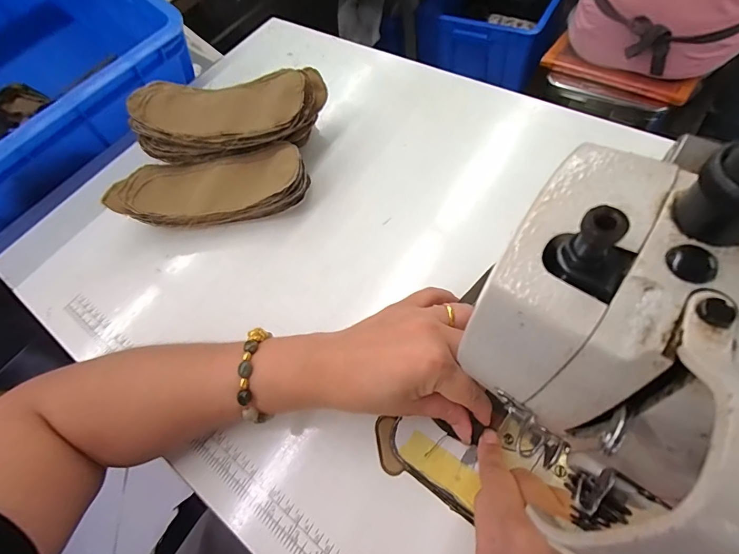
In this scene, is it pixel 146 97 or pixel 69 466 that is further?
pixel 146 97

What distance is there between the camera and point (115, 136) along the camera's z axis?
49.5cm

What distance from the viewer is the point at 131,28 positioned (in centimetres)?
54.7

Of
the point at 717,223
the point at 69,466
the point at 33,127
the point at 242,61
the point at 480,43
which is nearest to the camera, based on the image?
the point at 717,223

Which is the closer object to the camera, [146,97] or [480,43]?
[146,97]

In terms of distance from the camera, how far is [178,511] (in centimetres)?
57.8

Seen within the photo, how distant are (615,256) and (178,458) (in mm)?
336

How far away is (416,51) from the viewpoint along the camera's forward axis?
1.09m

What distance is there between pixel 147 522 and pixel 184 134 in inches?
25.76

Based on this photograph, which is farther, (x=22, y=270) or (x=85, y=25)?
(x=85, y=25)

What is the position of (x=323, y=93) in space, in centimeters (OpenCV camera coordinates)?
(-5.3, -21.2, 42.3)

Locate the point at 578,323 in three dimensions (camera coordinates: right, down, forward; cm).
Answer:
(5.6, 1.2, 9.8)

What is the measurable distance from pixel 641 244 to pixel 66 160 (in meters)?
0.60

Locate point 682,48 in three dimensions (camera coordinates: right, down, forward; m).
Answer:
(0.622, -0.454, 0.725)

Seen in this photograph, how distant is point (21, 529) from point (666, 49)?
1.13 meters

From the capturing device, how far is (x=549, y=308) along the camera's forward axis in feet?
0.33

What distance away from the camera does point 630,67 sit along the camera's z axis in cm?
78.5

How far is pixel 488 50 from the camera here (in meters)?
1.03

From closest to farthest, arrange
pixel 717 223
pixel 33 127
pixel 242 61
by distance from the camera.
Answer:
pixel 717 223, pixel 33 127, pixel 242 61

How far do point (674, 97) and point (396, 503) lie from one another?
100.3 centimetres

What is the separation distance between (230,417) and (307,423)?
0.215 feet

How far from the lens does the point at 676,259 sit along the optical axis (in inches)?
3.70

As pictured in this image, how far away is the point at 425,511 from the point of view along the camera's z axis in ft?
0.87
